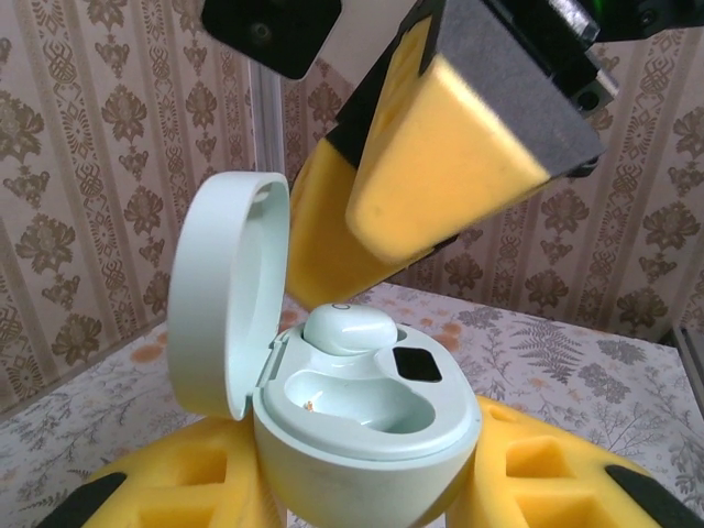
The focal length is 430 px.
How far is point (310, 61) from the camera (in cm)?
15.5
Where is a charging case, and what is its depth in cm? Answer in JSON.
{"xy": [365, 437], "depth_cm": 6.0}
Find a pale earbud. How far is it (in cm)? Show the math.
Pixel: (338, 329)
Endpoints: (304, 327), (397, 333)
Span in pixels = sqrt((397 - 304)^2 + (333 - 327)^2) = 93 px
Physical span ≈ 2.0 cm
Distance = focal length * physical span / span in pixels = 430 * 2.0 / 93 = 9.2 cm
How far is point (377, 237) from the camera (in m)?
0.090
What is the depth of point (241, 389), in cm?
6.9
